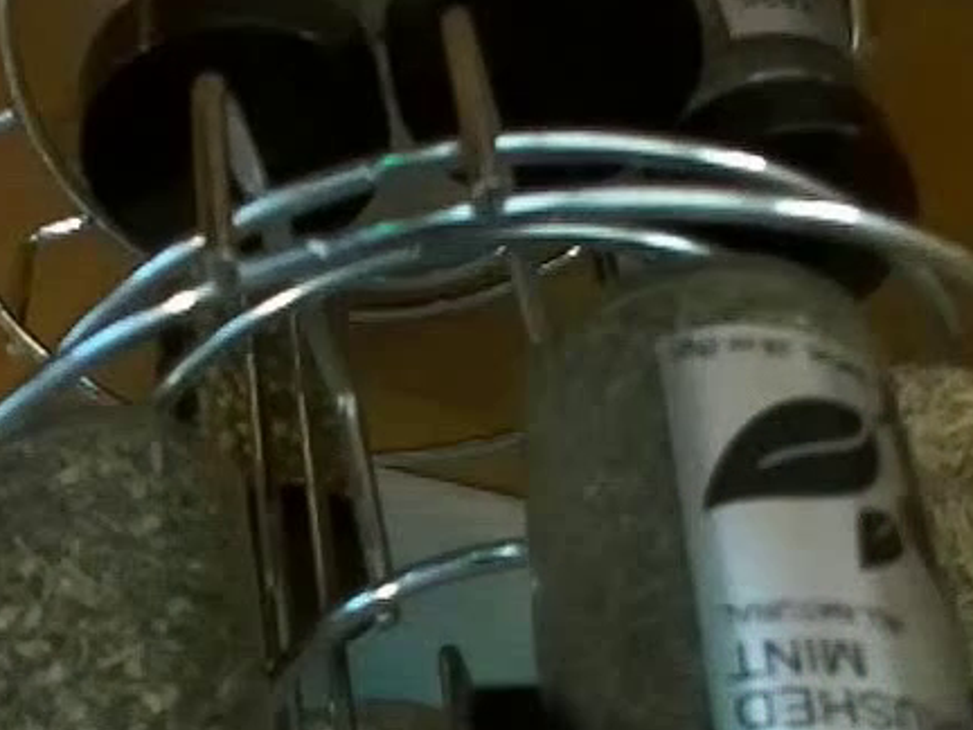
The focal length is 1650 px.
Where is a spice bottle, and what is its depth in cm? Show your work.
Location: (753, 683)
Opposite edges: (548, 700), (954, 624)
Size in the image = √((954 − 548)² + (700 − 624)²) = 413 px
Physical size ≈ 3.9 cm
Depth = focal length × physical size / size in the image = 1650 × 3.9 / 413 = 15.6 cm
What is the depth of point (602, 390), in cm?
17.1
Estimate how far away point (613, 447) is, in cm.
16.6
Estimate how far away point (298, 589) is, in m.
0.22
